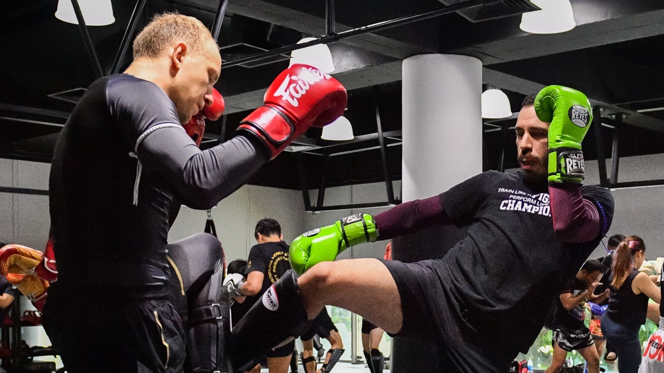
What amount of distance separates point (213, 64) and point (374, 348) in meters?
6.67

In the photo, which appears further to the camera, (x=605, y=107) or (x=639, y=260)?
(x=605, y=107)

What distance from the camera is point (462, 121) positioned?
18.6ft

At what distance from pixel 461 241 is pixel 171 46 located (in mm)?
1603

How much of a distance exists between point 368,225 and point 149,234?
1.42 meters

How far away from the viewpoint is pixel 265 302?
2451 mm

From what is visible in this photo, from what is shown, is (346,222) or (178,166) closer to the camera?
(178,166)

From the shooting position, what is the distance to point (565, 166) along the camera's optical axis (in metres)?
2.56

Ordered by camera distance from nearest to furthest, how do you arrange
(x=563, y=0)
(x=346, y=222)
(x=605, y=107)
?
1. (x=346, y=222)
2. (x=563, y=0)
3. (x=605, y=107)

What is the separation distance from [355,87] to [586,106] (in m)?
4.85

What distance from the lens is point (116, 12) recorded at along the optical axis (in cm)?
623

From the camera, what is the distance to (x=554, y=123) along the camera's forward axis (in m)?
2.65

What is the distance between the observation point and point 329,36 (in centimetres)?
416

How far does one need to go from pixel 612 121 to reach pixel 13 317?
8.20 metres

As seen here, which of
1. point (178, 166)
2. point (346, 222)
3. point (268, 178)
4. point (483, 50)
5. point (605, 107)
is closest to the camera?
point (178, 166)

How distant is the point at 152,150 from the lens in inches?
58.2

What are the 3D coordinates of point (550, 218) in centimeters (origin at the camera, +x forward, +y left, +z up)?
(264, -84, -12)

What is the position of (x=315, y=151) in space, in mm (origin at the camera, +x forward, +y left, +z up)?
(12094, 298, 614)

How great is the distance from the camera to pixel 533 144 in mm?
2854

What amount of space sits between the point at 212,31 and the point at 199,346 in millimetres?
1972

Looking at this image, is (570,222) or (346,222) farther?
(346,222)

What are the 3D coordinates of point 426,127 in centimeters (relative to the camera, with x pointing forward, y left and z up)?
(564, -78, 48)

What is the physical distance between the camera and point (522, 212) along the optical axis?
2.69 m
